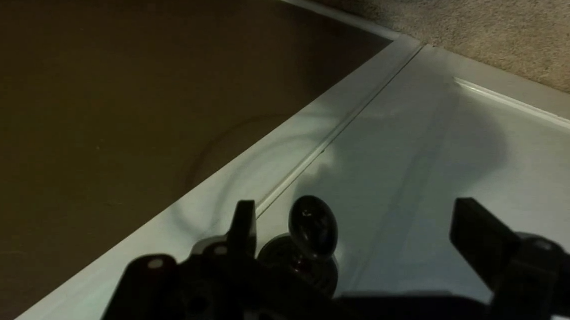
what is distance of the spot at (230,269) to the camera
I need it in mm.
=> about 105 millimeters
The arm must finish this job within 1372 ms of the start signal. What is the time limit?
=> The time limit is 1372 ms.
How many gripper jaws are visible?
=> Two jaws
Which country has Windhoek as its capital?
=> Namibia
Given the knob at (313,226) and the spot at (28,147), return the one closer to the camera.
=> the knob at (313,226)
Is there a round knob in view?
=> Yes, there is a round, dark knob near the bottom centre.
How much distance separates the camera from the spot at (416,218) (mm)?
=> about 403 millimeters
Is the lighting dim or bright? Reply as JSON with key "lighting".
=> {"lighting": "dim"}
